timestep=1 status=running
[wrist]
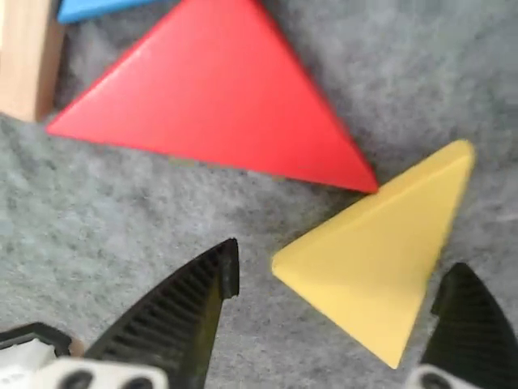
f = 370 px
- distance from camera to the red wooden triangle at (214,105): 3.9 in
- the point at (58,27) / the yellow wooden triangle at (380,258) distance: 4.4 in
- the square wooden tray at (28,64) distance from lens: 3.8 in
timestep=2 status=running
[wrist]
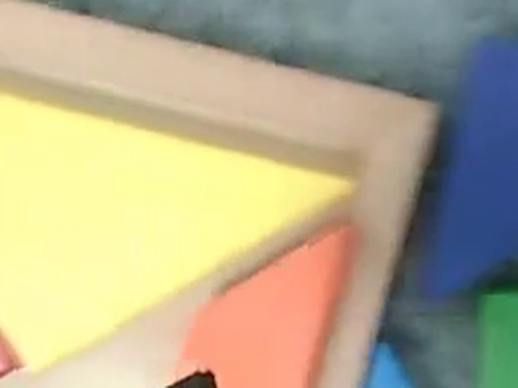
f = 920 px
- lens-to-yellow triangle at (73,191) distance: 6.6 in
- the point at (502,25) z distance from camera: 6.7 in
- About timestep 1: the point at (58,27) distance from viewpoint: 3.8 in
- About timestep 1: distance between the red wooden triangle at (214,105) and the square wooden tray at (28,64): 2.0 in
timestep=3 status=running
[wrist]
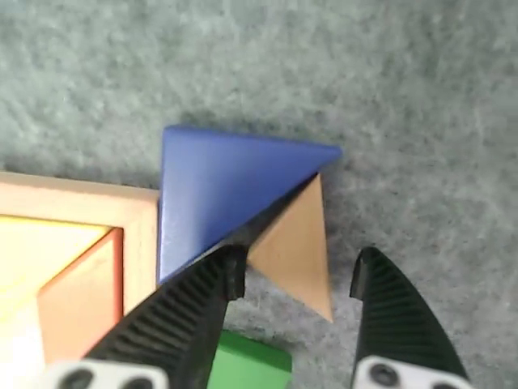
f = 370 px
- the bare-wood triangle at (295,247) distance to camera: 4.3 in
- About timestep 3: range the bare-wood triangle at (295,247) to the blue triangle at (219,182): 1.2 in
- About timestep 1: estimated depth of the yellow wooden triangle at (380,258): 4.6 in
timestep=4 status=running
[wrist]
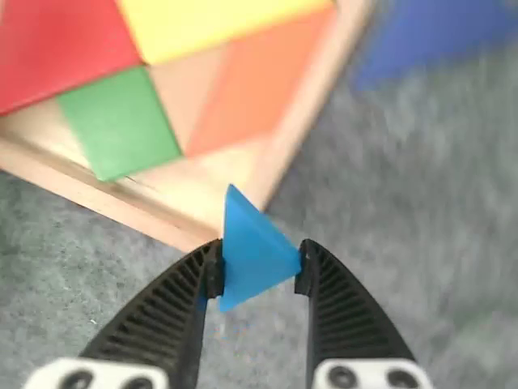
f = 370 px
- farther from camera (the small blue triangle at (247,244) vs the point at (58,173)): the point at (58,173)
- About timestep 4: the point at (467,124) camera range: 6.0 in
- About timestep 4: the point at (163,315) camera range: 3.6 in
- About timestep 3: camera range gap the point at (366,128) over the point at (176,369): 1.2 in
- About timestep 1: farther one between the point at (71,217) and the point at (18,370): the point at (18,370)
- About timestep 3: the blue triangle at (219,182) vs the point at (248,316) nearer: the blue triangle at (219,182)
